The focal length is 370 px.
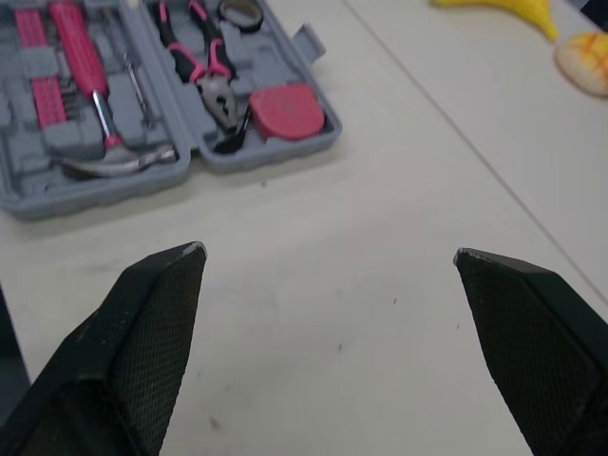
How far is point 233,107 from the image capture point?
29.2 cm

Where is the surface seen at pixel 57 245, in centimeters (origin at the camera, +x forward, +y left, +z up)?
(23.1, 15.7, -0.9)

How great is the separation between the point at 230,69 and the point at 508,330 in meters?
0.302

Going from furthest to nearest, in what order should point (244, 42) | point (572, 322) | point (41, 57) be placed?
point (244, 42) > point (41, 57) > point (572, 322)

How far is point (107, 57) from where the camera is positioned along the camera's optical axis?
0.299 m

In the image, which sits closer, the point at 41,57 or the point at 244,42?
the point at 41,57

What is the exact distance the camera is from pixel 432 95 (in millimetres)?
394

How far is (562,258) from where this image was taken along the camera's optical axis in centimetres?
33.0

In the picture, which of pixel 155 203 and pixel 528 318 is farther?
pixel 155 203

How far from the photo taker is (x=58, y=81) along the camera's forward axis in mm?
273

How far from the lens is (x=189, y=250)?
93 mm

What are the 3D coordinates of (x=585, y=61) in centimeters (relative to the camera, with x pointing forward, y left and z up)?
(46.7, -35.6, 21.6)

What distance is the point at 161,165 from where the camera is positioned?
25.6 cm

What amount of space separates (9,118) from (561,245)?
1.500ft

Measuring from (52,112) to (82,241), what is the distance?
99 millimetres

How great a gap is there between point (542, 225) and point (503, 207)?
4.1 centimetres

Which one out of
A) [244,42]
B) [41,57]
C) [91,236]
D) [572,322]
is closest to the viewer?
[572,322]

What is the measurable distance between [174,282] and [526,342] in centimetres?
7.2

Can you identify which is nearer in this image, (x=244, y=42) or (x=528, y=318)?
(x=528, y=318)

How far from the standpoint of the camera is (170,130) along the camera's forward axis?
0.268m

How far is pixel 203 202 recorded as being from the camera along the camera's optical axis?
0.267 metres

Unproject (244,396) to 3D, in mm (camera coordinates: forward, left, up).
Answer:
(216, 36, -97)
